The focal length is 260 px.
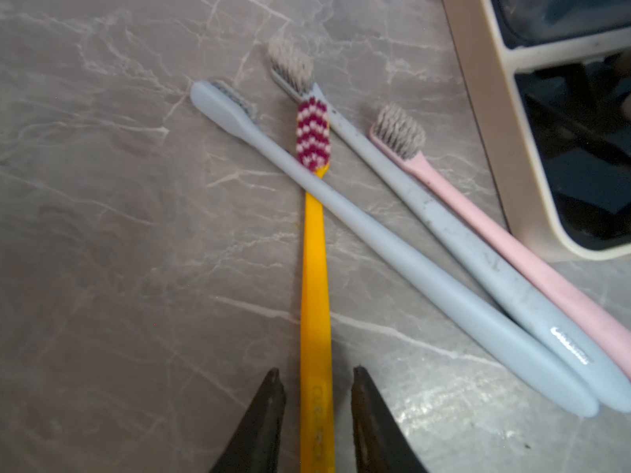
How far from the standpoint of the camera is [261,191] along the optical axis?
0.354ft

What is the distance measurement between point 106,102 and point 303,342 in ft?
0.396

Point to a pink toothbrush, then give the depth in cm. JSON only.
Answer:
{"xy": [541, 275], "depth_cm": 10.4}

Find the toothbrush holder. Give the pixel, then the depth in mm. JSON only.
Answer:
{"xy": [522, 163], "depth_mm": 96}

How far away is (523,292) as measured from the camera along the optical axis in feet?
0.324

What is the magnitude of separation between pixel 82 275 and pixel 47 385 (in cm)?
3.9

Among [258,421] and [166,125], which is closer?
[258,421]

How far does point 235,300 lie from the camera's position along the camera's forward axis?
0.104m

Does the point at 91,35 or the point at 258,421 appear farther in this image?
the point at 91,35

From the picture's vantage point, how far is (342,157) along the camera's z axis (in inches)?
4.30

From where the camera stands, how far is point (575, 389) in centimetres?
9.8

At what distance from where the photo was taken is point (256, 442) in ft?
0.211

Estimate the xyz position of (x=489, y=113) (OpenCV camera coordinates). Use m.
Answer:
(0.070, -0.047, 0.105)

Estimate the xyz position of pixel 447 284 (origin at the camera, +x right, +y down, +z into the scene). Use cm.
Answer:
(5.0, 1.7, 9.9)

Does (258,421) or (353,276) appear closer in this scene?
(258,421)

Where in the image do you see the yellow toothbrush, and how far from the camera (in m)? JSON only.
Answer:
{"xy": [315, 267], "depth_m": 0.100}

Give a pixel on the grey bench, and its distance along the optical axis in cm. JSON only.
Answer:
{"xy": [71, 246], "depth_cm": 10.5}

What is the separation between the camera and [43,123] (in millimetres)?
109

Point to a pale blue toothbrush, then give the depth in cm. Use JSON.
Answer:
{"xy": [400, 254], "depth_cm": 10.1}

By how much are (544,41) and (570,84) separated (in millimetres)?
18

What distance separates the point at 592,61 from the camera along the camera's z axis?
3.85 inches

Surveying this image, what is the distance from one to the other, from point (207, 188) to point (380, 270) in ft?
0.250
